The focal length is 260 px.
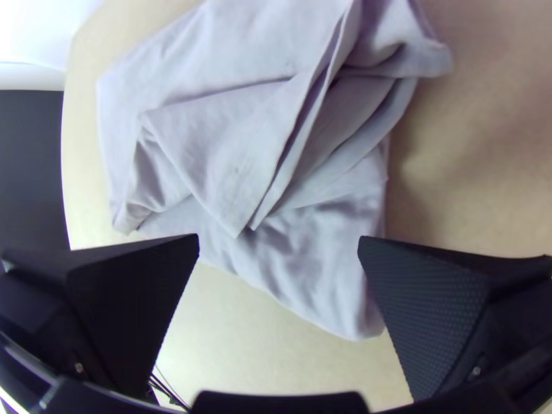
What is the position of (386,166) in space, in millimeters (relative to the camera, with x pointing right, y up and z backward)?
(60, 21, -133)

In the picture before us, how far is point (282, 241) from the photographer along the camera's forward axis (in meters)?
0.163

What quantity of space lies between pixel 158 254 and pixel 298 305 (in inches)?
4.03

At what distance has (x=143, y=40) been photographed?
23.6 cm

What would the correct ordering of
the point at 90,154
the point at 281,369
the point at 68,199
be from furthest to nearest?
the point at 68,199 → the point at 90,154 → the point at 281,369

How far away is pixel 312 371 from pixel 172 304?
0.173 m

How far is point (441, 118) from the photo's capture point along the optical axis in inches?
4.66

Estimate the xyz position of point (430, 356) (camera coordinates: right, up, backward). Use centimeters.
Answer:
(4.5, -4.6, -5.9)

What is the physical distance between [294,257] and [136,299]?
10.6 cm

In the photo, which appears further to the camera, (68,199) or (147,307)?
(68,199)

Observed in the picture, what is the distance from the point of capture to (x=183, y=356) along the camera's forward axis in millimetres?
314

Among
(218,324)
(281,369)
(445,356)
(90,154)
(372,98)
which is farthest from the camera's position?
(90,154)

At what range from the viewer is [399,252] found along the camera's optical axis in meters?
0.079

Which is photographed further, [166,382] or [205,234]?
[166,382]

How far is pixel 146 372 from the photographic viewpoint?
0.067 metres

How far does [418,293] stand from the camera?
6.8cm

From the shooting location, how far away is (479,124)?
107 mm

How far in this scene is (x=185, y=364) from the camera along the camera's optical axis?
0.319 m

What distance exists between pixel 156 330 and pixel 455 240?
6.08 inches

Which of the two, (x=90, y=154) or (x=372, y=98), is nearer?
(x=372, y=98)

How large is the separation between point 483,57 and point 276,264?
17.7 centimetres

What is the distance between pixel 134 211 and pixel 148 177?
0.135 feet

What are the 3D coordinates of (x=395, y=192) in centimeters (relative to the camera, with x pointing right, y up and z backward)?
(6.9, 0.7, -14.2)
